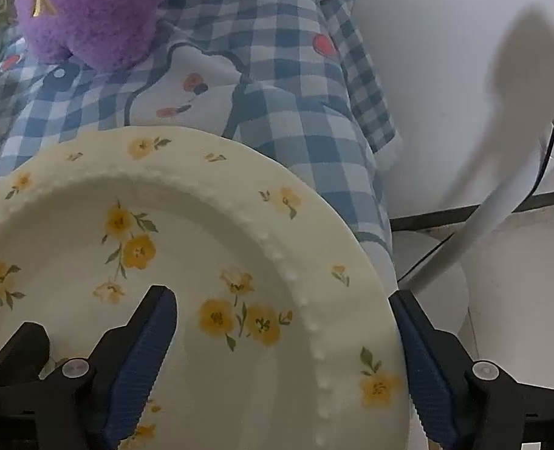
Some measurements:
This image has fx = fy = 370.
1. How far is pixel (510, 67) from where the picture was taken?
40.1 cm
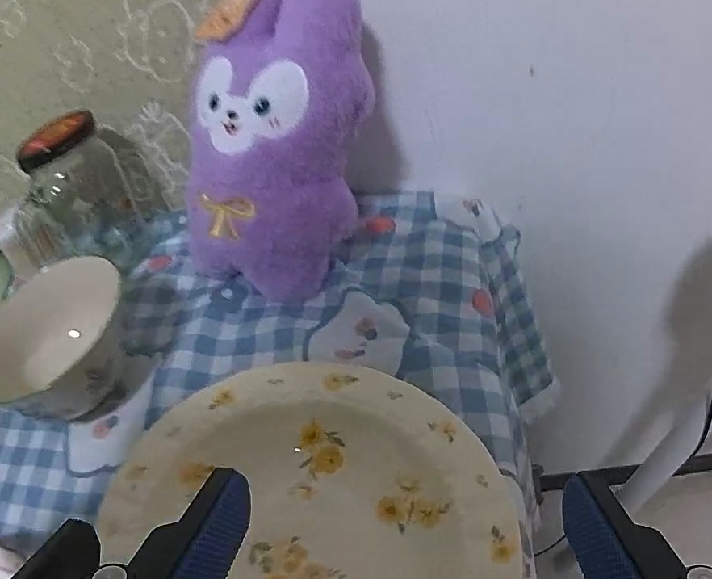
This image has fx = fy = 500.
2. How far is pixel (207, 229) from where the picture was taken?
33.3 cm
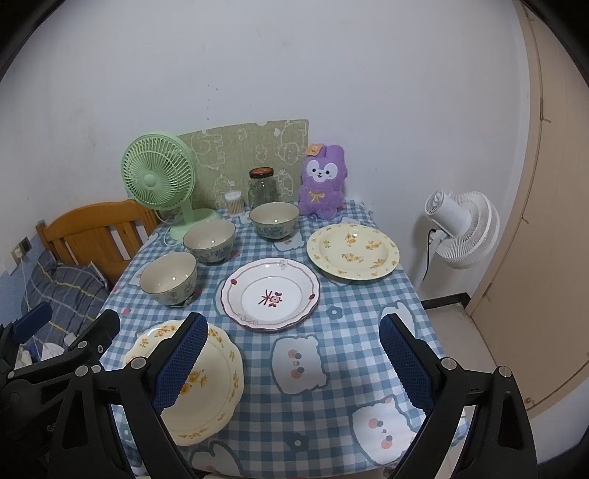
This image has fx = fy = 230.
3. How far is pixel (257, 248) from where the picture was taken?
55.4 cm
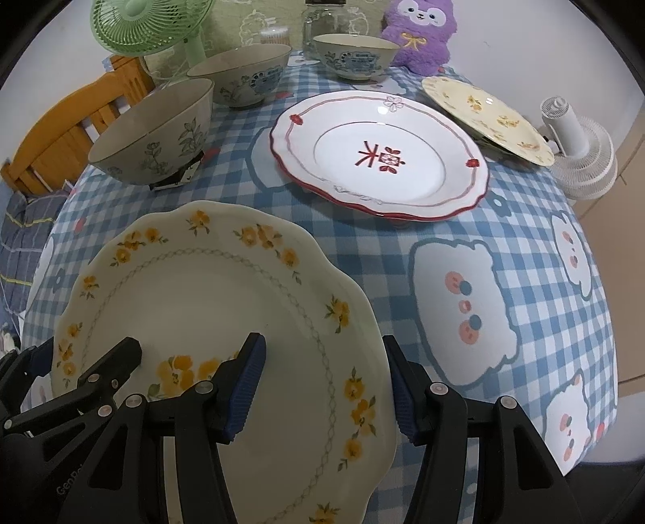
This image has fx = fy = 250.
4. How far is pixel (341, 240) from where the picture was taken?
16.1 cm
